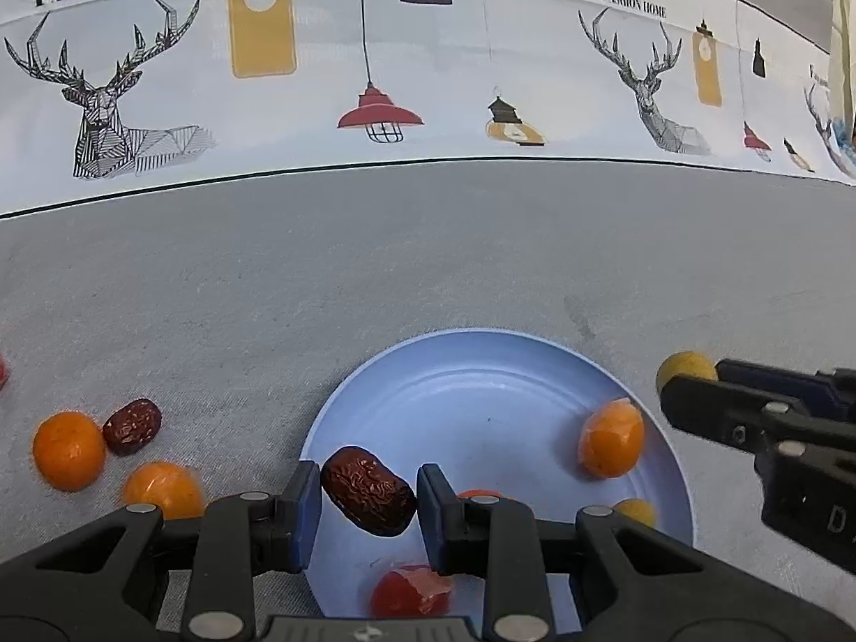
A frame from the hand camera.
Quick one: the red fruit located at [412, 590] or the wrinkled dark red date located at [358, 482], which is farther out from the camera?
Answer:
The red fruit.
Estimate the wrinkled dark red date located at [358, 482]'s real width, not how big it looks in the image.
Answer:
0.018 m.
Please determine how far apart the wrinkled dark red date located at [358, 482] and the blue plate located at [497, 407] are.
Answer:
0.148 m.
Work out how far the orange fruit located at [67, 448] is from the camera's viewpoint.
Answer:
0.208 m.
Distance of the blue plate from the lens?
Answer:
0.276 m.
